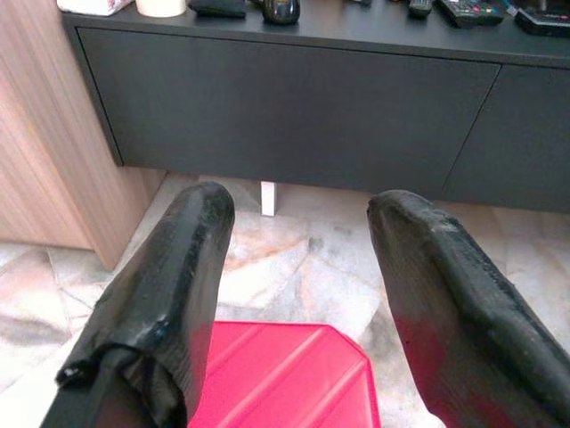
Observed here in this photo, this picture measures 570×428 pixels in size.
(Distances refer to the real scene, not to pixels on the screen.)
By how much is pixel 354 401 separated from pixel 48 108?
67.6cm

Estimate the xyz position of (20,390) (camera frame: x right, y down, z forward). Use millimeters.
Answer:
(-549, 374, 751)

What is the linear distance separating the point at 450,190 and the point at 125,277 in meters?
0.837

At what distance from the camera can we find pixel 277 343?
0.368m

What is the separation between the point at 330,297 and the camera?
94.6 cm

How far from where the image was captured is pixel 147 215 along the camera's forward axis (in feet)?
3.401

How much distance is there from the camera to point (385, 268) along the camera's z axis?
8.9 centimetres

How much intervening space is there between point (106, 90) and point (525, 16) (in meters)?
0.853

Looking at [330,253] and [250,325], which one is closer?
[250,325]

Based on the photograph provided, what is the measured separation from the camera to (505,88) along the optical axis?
63.1 cm

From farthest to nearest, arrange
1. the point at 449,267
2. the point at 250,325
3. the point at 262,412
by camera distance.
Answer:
the point at 250,325 > the point at 262,412 > the point at 449,267

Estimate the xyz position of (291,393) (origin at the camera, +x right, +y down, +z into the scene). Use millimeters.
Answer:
(8, 167, 327)

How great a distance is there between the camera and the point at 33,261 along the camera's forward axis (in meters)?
0.997

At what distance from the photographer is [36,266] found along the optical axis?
3.228 feet

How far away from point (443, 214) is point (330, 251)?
1003 mm

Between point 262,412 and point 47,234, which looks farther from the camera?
point 47,234

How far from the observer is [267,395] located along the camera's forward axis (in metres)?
0.325

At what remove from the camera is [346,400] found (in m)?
0.325

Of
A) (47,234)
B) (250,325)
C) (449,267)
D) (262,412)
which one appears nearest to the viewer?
(449,267)

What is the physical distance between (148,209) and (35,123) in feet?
1.477

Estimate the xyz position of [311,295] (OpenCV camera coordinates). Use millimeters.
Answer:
(75, 223, 947)

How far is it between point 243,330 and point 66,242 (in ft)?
2.153

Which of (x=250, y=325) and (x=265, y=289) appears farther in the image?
(x=265, y=289)
